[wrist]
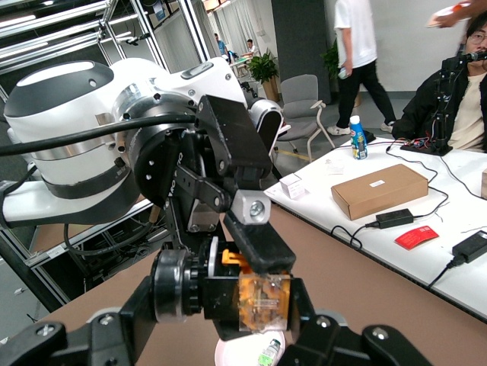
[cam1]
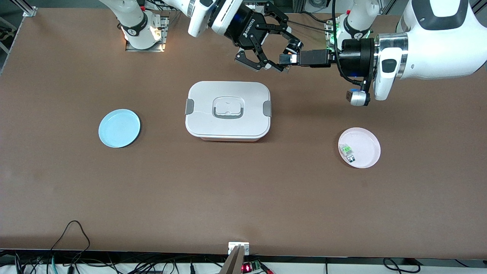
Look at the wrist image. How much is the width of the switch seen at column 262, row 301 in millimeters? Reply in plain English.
23 millimetres or so.
